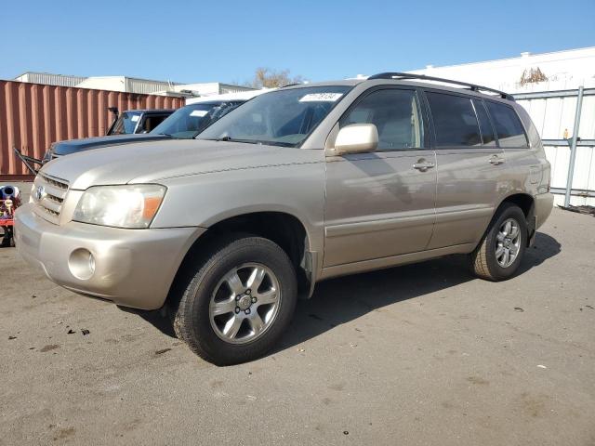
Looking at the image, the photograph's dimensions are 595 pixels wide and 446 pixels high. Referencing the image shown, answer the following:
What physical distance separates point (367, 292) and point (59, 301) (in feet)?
8.57

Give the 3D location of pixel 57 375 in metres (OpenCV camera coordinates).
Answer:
(-1.38, 0.88, 2.94)

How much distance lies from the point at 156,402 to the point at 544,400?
2.13m

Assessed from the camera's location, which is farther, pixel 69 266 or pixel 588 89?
pixel 588 89

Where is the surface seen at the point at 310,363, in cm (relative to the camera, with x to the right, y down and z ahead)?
(8, 88, 321)

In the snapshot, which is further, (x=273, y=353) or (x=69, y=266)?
(x=273, y=353)

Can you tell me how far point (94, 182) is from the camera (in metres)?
2.85

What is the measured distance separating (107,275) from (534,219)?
4.41m

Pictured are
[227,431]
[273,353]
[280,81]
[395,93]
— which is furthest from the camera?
[280,81]

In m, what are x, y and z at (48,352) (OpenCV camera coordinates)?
(-1.57, 0.82, 3.24)

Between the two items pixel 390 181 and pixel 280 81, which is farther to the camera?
pixel 280 81

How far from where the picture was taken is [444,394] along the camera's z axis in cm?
289

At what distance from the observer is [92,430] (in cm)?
244

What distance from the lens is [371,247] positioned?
12.4 ft

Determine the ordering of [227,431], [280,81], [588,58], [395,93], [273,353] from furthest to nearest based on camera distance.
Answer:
[280,81], [588,58], [395,93], [273,353], [227,431]

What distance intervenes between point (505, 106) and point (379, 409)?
373cm

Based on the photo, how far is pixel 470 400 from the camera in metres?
2.84

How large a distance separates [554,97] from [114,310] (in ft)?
33.5

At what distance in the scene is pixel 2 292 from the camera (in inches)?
172

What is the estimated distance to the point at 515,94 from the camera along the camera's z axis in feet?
37.9

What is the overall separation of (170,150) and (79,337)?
1419 millimetres

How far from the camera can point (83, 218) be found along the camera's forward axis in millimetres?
2838

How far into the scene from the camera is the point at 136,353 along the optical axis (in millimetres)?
3262
